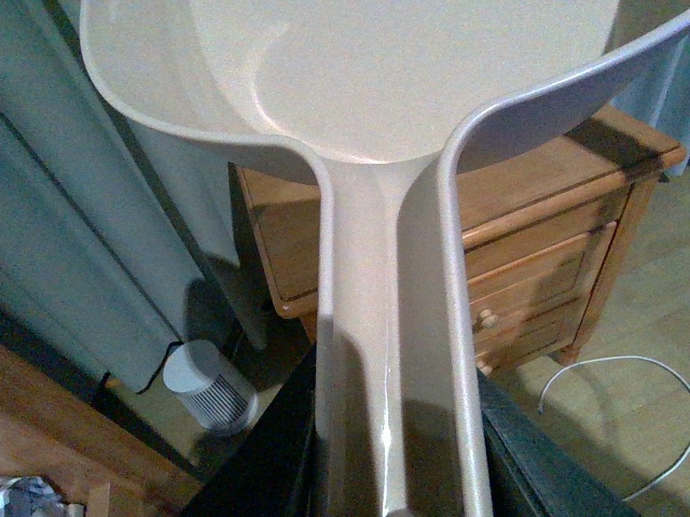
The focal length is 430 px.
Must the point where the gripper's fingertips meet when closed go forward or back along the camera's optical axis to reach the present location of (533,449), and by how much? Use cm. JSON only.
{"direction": "back", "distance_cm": 3.2}

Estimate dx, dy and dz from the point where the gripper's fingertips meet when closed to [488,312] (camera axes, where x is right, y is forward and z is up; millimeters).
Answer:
(186, 478, -45)

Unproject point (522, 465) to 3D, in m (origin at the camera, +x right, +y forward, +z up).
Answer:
(0.028, 0.067, -0.032)

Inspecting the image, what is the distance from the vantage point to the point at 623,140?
0.497 metres

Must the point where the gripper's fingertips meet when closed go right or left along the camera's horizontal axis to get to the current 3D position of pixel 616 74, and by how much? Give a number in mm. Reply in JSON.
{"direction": "right", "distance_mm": 47}

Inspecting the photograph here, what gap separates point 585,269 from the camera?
60.4 cm

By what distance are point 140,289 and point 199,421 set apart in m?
0.285

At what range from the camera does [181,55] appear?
20.2 centimetres

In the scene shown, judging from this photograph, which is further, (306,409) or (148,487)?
(148,487)

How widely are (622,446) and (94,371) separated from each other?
40.95 inches

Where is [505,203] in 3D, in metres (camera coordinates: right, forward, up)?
(0.175, 0.467, 0.066)

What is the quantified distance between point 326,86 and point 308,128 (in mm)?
21

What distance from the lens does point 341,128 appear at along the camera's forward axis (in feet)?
0.613

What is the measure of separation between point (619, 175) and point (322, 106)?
0.420 meters

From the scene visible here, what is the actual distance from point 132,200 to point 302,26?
602 mm

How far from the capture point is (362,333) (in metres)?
0.093

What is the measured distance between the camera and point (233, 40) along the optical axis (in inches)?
8.10

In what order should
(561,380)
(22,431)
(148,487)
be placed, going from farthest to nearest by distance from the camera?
(561,380)
(148,487)
(22,431)

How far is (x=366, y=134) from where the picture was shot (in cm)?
18.3

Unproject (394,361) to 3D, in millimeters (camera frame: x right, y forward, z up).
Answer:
(11, 98, -22)

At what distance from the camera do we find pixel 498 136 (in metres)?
0.099

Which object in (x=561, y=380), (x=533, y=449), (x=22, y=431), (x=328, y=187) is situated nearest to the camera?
(x=533, y=449)

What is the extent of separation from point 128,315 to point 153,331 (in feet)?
0.234

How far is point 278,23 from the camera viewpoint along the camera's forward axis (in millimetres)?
203

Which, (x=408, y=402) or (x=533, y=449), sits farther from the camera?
(x=408, y=402)

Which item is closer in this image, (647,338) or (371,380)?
(371,380)

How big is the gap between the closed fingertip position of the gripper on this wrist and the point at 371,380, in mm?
11
